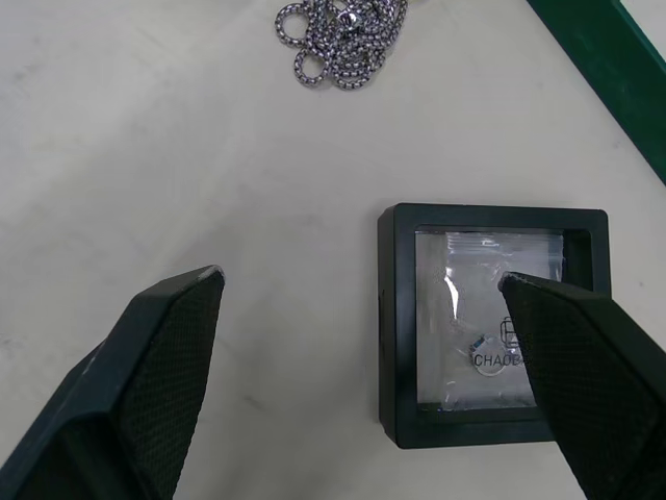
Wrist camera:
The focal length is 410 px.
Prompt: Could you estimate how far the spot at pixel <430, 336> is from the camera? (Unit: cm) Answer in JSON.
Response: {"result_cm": 12.9}

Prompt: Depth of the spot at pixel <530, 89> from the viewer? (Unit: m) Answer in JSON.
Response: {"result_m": 0.147}

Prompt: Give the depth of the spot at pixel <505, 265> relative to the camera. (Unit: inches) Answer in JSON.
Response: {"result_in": 5.2}

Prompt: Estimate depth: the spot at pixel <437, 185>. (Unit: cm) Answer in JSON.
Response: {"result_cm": 13.8}

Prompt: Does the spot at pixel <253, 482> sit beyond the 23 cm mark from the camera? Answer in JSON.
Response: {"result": false}

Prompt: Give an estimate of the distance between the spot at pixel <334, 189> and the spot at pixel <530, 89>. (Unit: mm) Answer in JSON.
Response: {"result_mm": 82}

